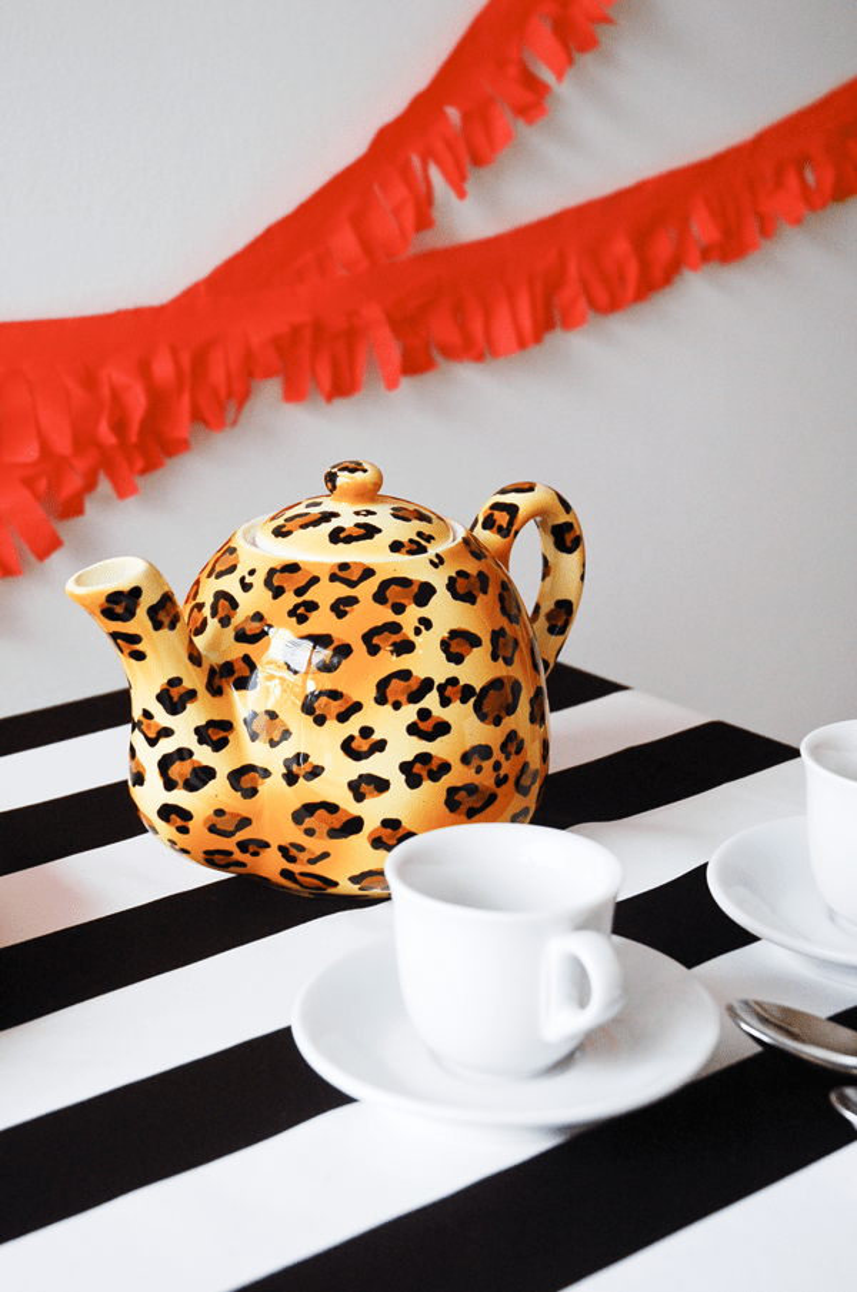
To pick up the leopard print teapot, how wide is it across? Measure in centimetres.
=> 18.0 centimetres
Does the white teacup at [506, 942] surpass 20 centimetres in width? Yes or no?
=> no
Guess the length of the teapot lid. Measure in centimetres.
=> 7.4 centimetres
closer to camera: the white teacup at [506, 942] or the leopard print teapot?
=> the white teacup
Can you tell how far the white saucer at [553, 1101] is from the camera? Measure in centimetres.
=> 53.0 centimetres
